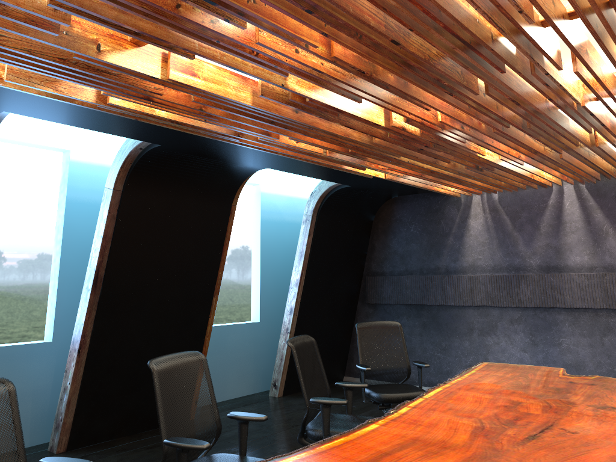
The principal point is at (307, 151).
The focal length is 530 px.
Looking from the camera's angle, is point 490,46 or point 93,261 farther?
point 93,261

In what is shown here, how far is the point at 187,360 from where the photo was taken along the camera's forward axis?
3644 mm

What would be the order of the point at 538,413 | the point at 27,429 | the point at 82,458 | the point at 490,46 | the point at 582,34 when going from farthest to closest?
1. the point at 27,429
2. the point at 82,458
3. the point at 538,413
4. the point at 582,34
5. the point at 490,46

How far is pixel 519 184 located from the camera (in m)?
7.35

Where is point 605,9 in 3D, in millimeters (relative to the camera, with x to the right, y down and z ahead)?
(1459, -696, 2588)

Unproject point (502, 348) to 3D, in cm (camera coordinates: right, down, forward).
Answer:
(276, 280, 750)

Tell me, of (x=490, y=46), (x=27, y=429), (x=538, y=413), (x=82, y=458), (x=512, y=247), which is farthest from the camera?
(x=512, y=247)

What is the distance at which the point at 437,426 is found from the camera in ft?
10.6

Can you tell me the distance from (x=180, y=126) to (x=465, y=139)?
2.51 meters

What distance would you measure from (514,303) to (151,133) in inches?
220

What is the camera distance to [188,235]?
6310 mm

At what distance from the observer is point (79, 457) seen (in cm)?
525

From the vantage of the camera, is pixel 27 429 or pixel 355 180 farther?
pixel 355 180

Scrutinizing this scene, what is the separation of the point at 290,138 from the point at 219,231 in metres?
2.47

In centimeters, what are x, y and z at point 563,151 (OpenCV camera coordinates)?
(275, -1, 567)

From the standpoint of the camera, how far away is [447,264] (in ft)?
27.0

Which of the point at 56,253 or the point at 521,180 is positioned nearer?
the point at 56,253

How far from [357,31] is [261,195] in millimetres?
6513

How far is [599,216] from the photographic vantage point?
7.00m

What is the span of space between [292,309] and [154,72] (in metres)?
5.57

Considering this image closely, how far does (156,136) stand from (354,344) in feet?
19.0

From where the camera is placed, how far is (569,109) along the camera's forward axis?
407cm

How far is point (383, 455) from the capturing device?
2.71m
